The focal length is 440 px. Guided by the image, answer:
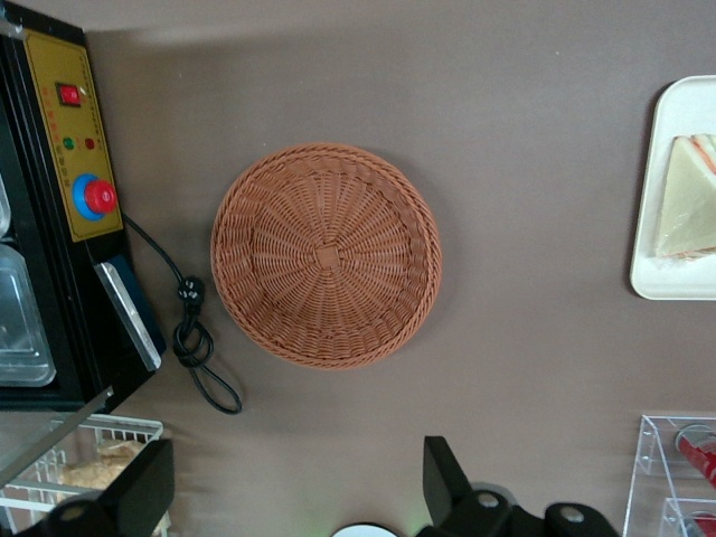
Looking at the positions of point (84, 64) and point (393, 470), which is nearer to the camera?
point (84, 64)

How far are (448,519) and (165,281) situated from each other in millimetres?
622

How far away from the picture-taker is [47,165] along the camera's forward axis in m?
0.476

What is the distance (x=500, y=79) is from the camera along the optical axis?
518 millimetres

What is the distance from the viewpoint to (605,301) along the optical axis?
0.575m

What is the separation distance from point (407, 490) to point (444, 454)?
0.631 meters

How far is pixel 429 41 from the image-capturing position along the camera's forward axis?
0.516m

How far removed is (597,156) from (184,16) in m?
0.541

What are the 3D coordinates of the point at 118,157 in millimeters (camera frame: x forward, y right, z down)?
(595, -335, -161)

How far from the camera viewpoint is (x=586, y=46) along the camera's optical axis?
0.499m

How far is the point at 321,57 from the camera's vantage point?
534 mm

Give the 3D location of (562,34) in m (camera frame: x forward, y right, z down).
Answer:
(0.498, 0.233, -0.278)

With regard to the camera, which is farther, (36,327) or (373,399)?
(373,399)

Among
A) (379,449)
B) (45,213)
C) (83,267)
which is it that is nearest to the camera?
(45,213)

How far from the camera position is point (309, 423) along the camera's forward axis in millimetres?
676

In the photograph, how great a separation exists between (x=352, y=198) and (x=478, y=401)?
1.131 ft

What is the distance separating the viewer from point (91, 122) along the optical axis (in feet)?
1.801
